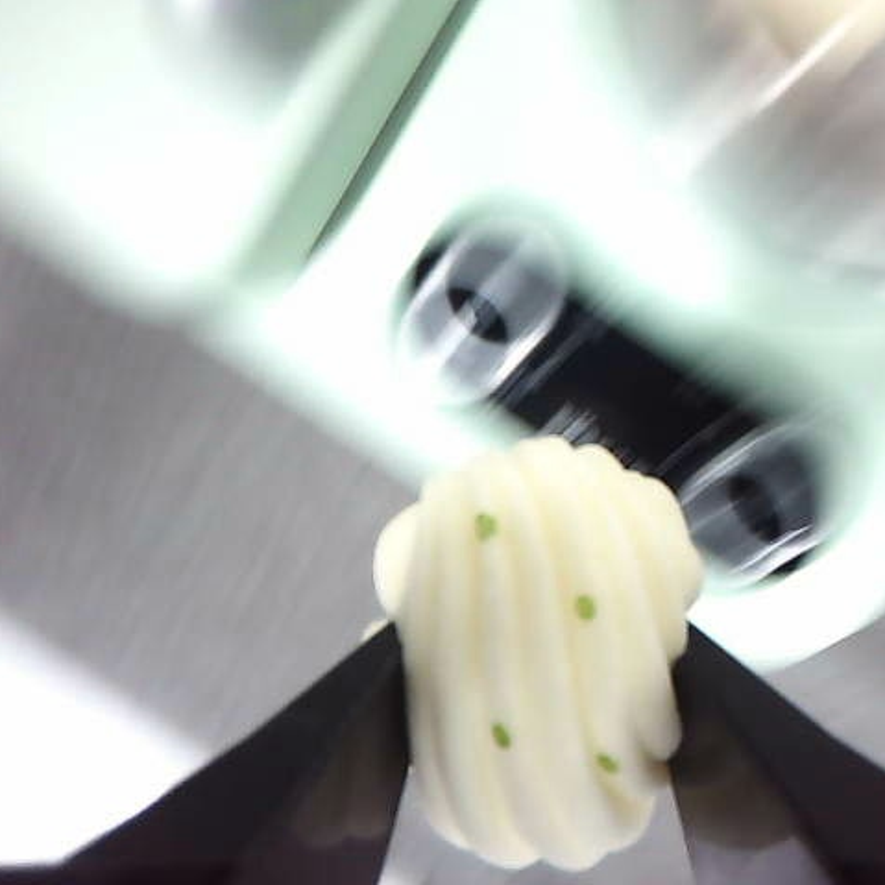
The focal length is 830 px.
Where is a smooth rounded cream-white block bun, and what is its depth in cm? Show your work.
Position in the image: (538, 581)
Edges: (407, 684), (684, 627)
Size in the image = sqrt((684 - 407)^2 + (684 - 627)^2) = 283 px
Real size: about 3.7 cm
Depth = focal length * real size / size in the image = 830 * 3.7 / 283 = 10.9 cm
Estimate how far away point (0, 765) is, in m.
0.306
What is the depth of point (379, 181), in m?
0.219
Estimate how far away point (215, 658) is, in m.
0.297
